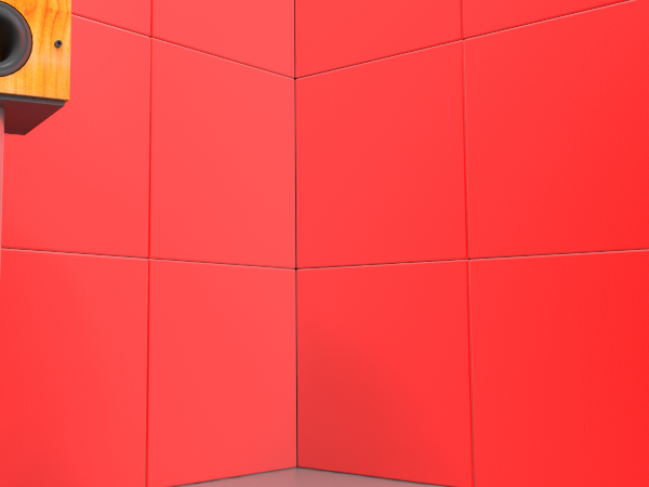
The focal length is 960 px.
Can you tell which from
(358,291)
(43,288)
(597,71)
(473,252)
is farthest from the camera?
(358,291)

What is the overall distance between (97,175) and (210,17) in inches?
21.1

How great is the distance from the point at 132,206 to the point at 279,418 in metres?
0.68

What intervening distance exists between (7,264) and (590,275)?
1.16 metres

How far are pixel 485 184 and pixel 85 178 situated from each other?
2.84ft

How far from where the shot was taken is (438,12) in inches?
88.6

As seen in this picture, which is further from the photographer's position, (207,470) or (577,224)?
(207,470)

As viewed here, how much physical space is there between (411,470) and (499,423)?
0.83 ft

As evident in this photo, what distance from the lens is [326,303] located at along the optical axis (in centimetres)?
240

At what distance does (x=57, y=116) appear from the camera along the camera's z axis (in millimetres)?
1914

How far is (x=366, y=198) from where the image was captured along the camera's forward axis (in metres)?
2.35

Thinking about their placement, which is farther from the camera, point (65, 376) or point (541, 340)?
point (541, 340)

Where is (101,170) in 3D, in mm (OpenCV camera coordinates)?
(-471, -154, 1992)

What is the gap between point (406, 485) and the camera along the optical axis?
2173 mm

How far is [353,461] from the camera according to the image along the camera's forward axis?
232 centimetres

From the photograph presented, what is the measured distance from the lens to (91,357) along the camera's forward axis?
1.94 metres

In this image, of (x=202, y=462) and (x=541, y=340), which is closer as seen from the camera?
(x=541, y=340)

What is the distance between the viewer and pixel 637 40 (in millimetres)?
1954

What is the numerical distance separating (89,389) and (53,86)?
88cm

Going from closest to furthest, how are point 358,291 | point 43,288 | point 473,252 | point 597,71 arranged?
point 43,288 → point 597,71 → point 473,252 → point 358,291

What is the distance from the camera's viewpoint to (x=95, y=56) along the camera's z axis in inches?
78.7

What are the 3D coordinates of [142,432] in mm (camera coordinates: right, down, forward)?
(-390, 405, 2037)

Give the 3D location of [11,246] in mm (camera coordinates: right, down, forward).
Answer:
(-604, 6, 1810)
